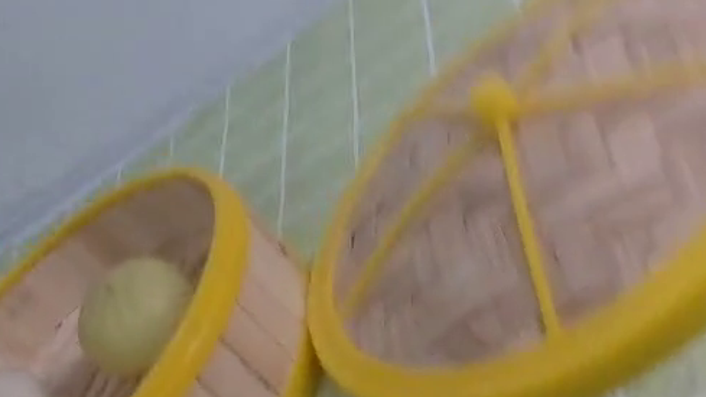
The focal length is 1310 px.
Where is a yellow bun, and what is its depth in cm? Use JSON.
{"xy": [134, 303], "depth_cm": 58.8}
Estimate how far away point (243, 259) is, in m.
0.521
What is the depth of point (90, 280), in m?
0.654
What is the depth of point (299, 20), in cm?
81.4
